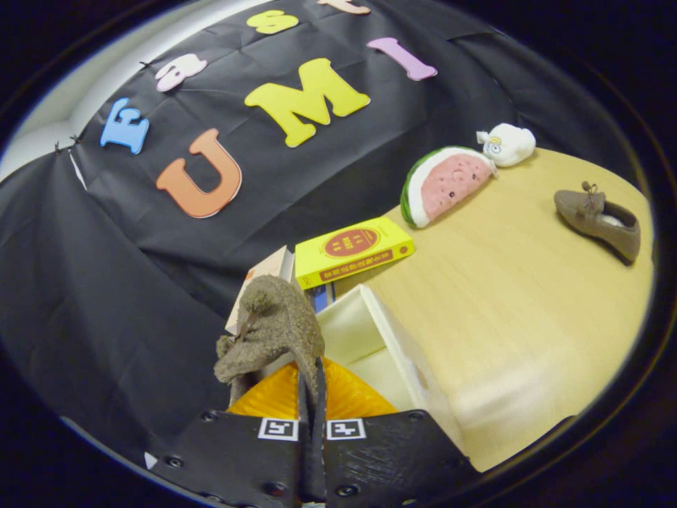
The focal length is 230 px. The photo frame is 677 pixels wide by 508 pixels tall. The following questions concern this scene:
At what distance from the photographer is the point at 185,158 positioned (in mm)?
641

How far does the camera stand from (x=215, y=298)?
3.006ft

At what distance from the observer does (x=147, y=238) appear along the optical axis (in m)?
0.73

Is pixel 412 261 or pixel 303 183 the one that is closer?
pixel 412 261

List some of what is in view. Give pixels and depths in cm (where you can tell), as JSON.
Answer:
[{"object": "watermelon-slice plush", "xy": [444, 185], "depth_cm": 48.4}, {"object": "small white plush", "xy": [506, 144]}, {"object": "held shoe", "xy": [276, 332]}, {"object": "light wooden table", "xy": [517, 310]}, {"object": "storage box", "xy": [387, 338], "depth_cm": 18.0}, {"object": "yellow book", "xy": [353, 251], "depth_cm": 50.0}]

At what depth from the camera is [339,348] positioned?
0.30 meters

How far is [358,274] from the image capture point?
0.55 meters

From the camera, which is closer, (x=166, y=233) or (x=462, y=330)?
(x=462, y=330)

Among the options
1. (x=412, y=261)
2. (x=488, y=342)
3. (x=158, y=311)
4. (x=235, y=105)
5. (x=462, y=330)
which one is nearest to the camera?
(x=488, y=342)

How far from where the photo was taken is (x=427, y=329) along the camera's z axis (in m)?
0.32

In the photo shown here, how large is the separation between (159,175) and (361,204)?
83.0 centimetres

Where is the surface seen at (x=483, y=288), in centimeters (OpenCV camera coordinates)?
(24.0, 6.3, 31.5)

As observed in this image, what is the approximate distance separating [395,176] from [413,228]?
0.31m

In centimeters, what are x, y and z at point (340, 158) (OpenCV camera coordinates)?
(1.4, -37.6, 71.8)

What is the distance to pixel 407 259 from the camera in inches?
19.43

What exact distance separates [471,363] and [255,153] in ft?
2.81

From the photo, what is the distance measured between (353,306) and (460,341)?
174 mm

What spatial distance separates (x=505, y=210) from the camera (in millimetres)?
418
